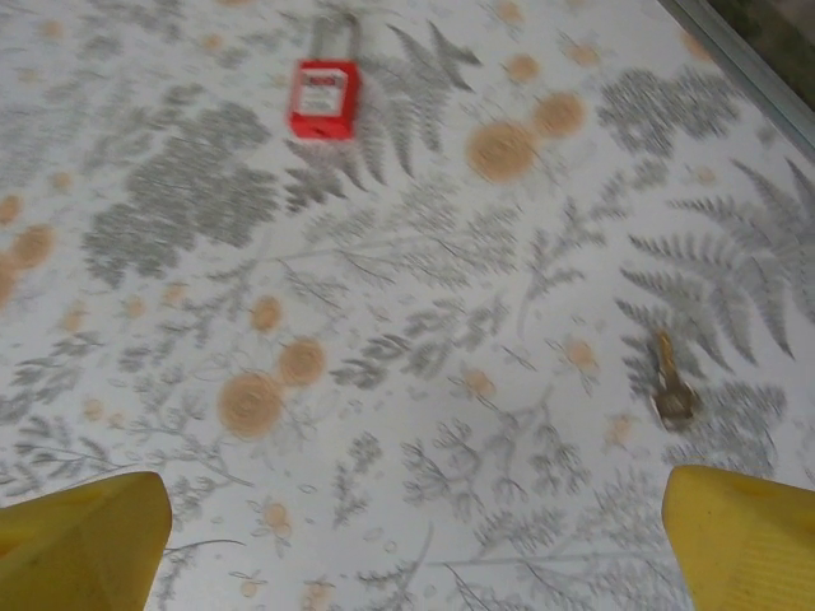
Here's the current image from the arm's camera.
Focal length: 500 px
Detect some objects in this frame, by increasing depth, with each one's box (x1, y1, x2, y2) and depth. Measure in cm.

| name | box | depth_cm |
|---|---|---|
| brass key | [653, 330, 699, 430] | 25.6 |
| red padlock | [289, 14, 360, 140] | 30.8 |

